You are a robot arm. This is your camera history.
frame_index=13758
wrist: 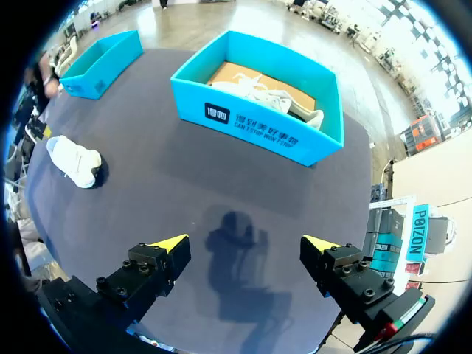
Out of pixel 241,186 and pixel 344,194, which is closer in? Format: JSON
{"estimate": "pixel 241,186"}
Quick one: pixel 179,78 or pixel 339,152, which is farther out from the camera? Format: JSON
{"estimate": "pixel 339,152"}
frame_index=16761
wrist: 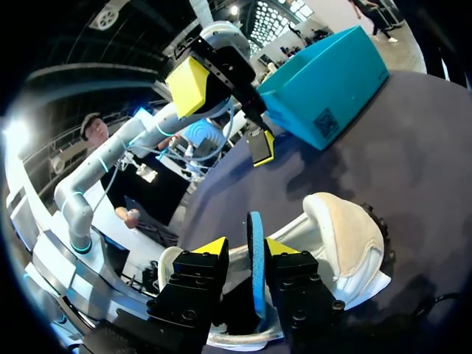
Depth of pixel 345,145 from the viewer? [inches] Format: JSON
{"estimate_in": 8.9}
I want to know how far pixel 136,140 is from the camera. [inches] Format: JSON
{"estimate_in": 17.1}
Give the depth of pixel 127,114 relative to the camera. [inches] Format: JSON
{"estimate_in": 192.6}
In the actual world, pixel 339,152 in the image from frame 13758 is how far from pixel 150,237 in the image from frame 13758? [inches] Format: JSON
{"estimate_in": 23.3}
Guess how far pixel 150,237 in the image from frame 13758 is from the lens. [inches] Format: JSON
{"estimate_in": 11.2}
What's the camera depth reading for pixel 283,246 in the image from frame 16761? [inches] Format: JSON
{"estimate_in": 3.9}
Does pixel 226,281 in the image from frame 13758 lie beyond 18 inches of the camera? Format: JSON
{"estimate": false}
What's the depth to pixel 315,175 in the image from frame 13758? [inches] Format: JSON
{"estimate_in": 15.8}
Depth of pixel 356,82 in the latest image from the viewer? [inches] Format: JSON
{"estimate_in": 7.8}
